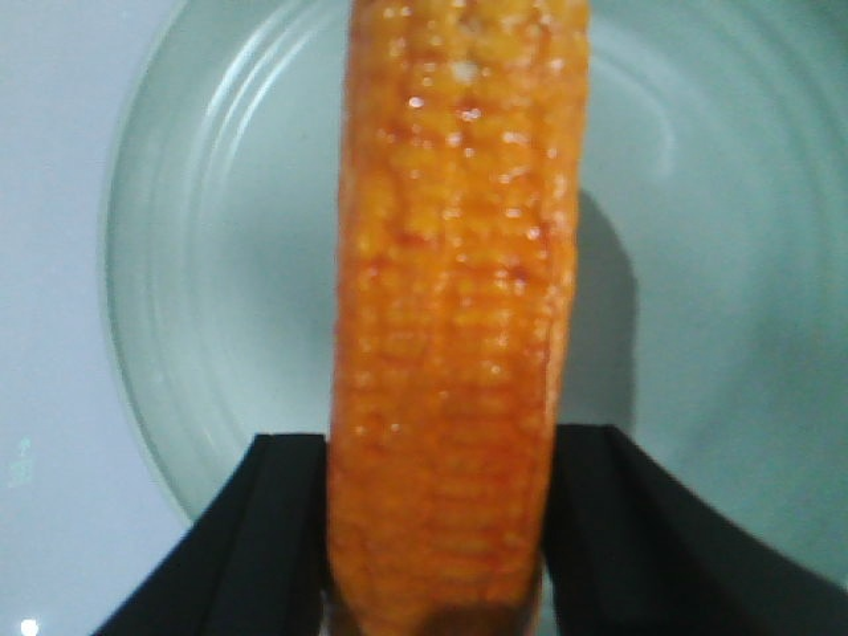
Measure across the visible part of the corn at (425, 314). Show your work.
Actual size ≈ 3.3 cm
Edge pixels: (339, 309), (566, 324)
Size in pixels = √((566 − 339)² + (324 − 309)²) = 227 px
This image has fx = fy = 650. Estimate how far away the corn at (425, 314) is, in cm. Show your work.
Distance = focal length × actual size / size in pixels = 650 × 3.3 / 227 = 9.4 cm
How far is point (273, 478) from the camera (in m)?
0.097
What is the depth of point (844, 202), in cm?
13.5
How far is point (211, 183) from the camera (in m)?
0.187
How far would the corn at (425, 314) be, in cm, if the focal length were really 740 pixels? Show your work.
Distance = focal length × actual size / size in pixels = 740 × 3.3 / 227 = 10.8 cm
